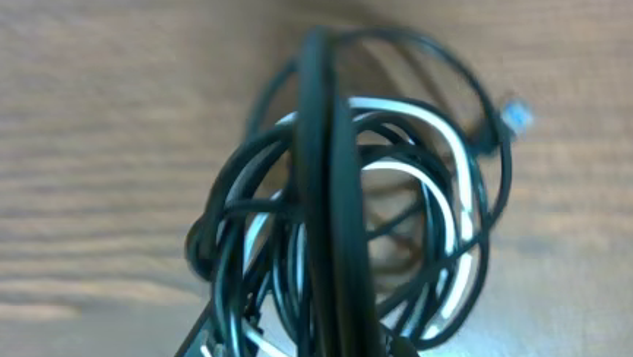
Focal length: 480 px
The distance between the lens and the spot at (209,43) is 0.24 m.
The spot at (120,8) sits 0.24 m from the camera.
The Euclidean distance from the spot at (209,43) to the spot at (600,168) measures 0.20 m.
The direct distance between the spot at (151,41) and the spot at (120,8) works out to 0.02 m.
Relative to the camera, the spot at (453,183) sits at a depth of 0.23 m.
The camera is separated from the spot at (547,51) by 0.23 m.
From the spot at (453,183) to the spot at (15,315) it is 0.23 m.
